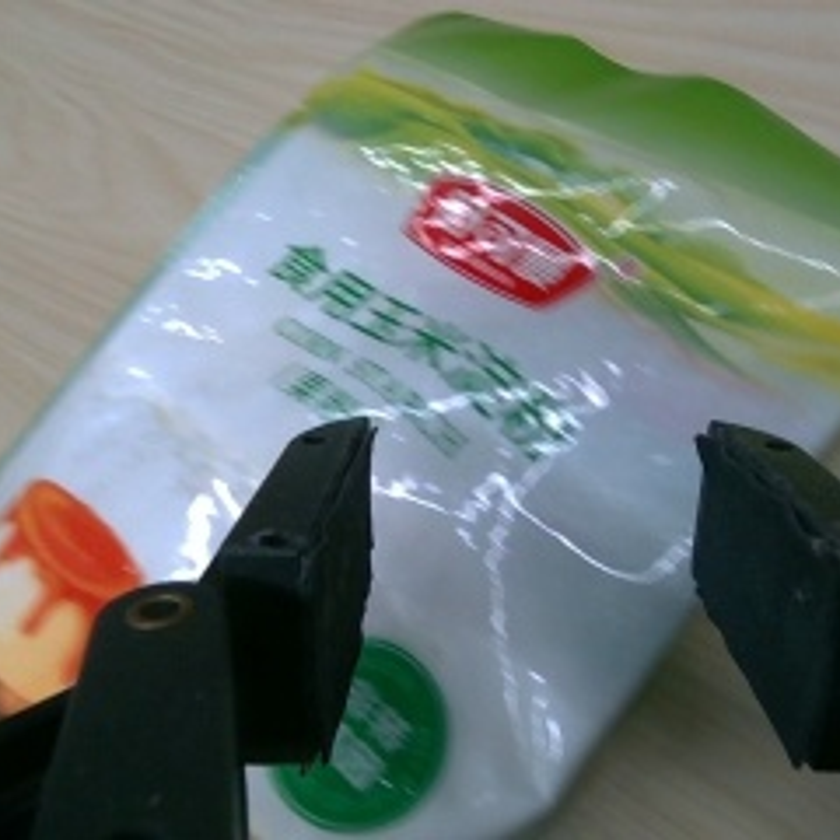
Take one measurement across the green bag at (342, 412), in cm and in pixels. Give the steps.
True span ≈ 12.2 cm
Edge pixels: (175, 248), (632, 696)
Span in the image = √((632 − 175)² + (696 − 248)²) = 640 px
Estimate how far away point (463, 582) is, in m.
0.119
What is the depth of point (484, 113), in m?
0.158
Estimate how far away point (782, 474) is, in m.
0.082
